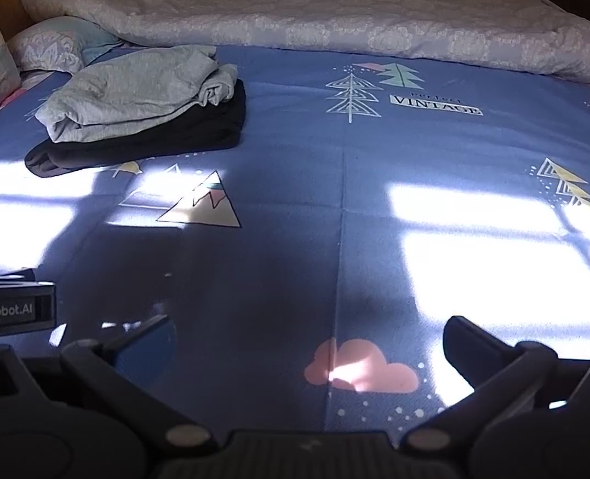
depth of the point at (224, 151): 52.0 cm
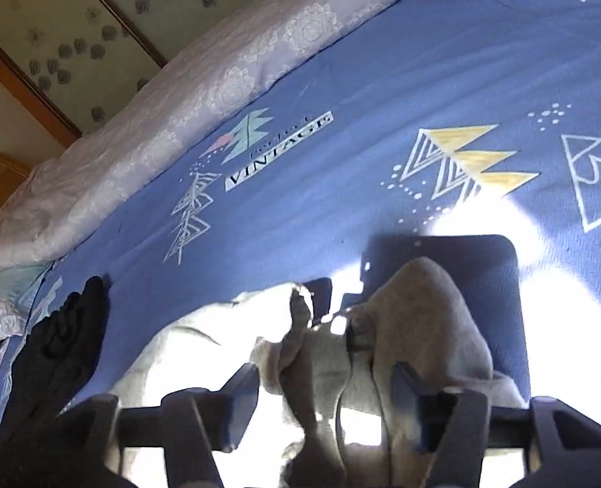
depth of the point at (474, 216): 26.4 cm
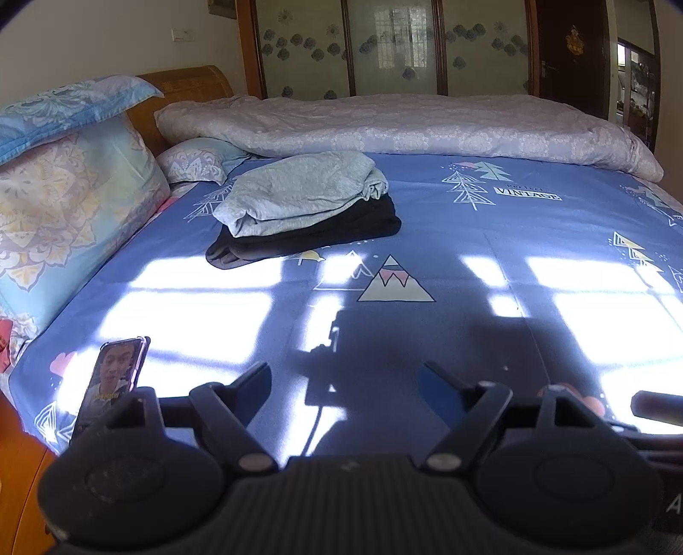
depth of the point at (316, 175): 49.7 cm
